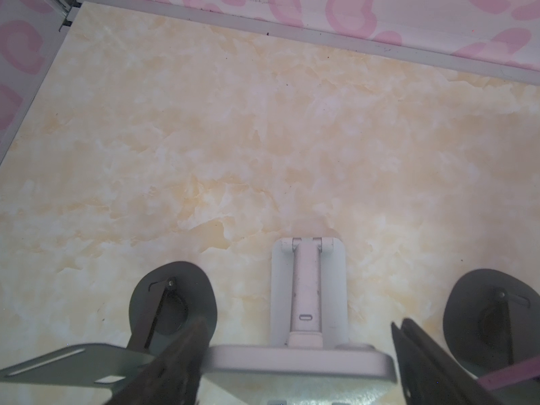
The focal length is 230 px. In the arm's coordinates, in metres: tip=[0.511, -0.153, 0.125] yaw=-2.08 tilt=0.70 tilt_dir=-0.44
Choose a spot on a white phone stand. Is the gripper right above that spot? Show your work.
White phone stand: pixel (308, 280)
Where the gripper would land: (299, 333)
Offset right in the picture ≈ 0.003 m
Offset up in the picture ≈ 0.014 m
Picture right, in the arm's axes = (cos(yaw), sin(yaw)) = (cos(-2.08), sin(-2.08)) = (-0.487, -0.873)
Picture up, in the arm's axes = (-sin(yaw), cos(yaw)) = (0.873, -0.487)
Move = offset right · picture right + offset up · picture up = 0.003 · (-0.487, -0.873) + 0.014 · (0.873, -0.487) = (0.011, -0.009) m
New position = tip + move = (0.511, -0.153) + (0.011, -0.009) = (0.522, -0.162) m
Distance to move = √(0.011² + (-0.009)²) = 0.014 m
Lined up (within 0.02 m)? 0.014 < 0.02, so yes
